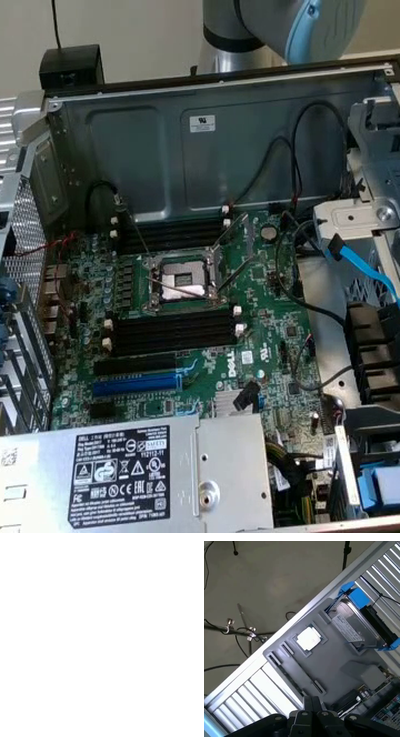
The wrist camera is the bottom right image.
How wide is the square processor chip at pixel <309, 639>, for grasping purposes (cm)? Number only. 5.3
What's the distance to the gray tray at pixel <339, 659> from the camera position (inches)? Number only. 14.5
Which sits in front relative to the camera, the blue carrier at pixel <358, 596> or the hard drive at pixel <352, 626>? blue carrier
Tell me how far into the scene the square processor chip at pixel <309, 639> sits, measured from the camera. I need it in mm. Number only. 358
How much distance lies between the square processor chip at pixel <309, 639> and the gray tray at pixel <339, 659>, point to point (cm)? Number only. 8.6
